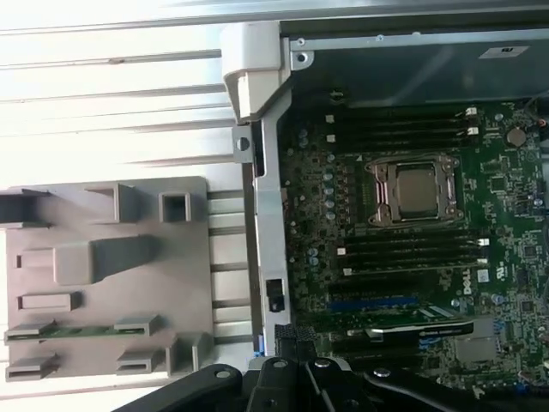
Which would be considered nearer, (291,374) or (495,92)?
(291,374)

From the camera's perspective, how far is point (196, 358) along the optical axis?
0.33 meters

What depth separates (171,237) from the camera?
1.198 feet

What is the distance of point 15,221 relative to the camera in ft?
1.12

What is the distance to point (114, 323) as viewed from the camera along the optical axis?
14.17 inches

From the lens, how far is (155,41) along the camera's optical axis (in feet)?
1.23

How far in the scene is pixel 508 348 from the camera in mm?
356

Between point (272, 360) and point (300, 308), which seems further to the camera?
point (300, 308)

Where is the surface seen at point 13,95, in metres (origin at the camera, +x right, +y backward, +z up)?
(-0.288, -0.372, 0.128)

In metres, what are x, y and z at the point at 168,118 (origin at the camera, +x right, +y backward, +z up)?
(-0.115, -0.374, 0.103)

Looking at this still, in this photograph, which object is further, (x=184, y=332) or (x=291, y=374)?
(x=184, y=332)

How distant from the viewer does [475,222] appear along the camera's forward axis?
361mm

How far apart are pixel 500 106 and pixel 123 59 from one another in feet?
1.37

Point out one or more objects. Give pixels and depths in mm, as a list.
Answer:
- green ram stick (81,330): 354 mm

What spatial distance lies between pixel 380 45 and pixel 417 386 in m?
0.20

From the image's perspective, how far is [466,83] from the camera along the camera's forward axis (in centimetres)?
31.3

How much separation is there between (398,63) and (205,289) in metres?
0.28

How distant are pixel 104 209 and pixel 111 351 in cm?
15.2
